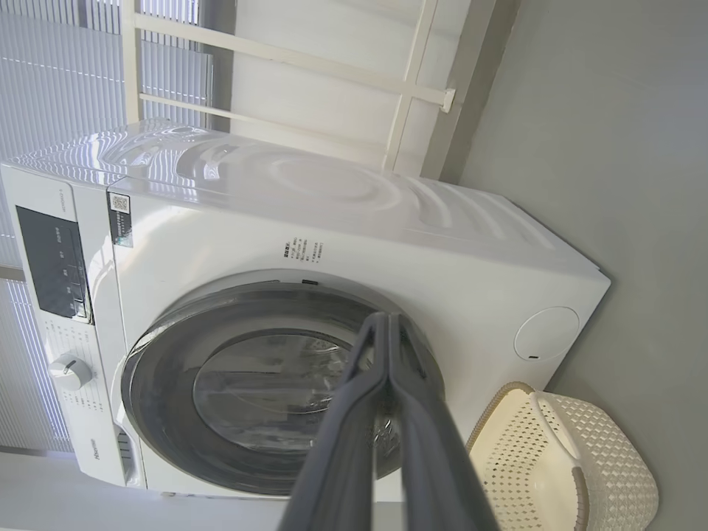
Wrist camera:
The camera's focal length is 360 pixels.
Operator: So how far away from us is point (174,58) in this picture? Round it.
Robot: 42 inches
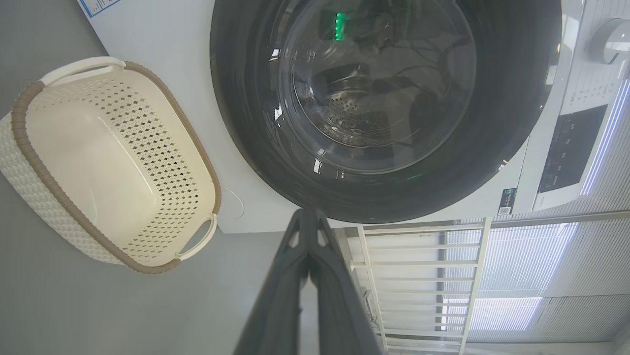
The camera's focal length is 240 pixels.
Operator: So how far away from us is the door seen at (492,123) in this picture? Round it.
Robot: 13 inches
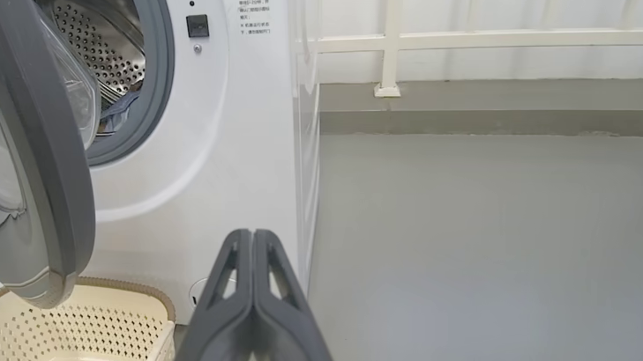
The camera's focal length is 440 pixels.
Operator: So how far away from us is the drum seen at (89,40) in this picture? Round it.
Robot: 28 inches
